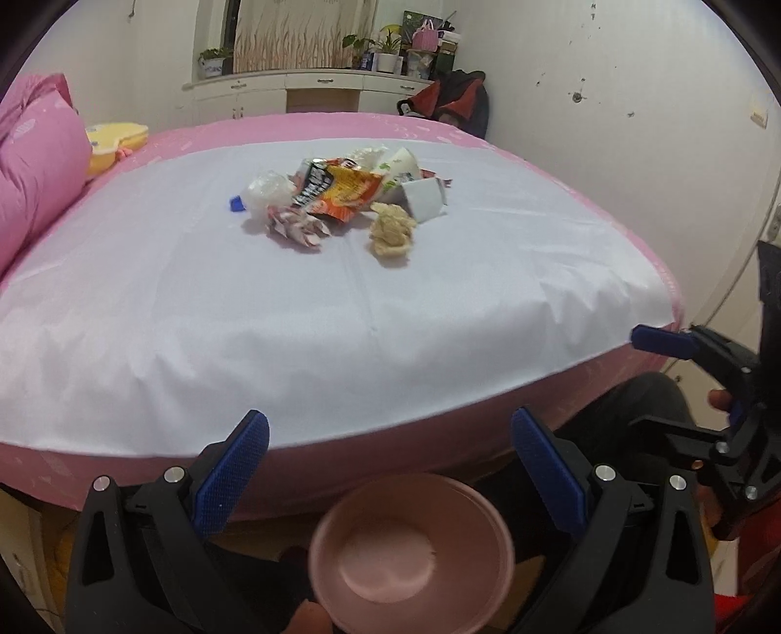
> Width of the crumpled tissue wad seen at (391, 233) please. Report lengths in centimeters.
roughly 4cm
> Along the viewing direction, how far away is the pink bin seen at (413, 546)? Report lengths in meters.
roughly 0.49m
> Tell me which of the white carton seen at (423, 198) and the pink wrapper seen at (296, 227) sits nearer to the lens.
the pink wrapper
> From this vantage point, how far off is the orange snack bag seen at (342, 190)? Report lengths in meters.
roughly 0.33m
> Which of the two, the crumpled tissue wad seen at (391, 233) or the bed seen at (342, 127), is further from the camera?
the bed
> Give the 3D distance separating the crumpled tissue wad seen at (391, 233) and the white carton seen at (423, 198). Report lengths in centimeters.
roughly 11cm
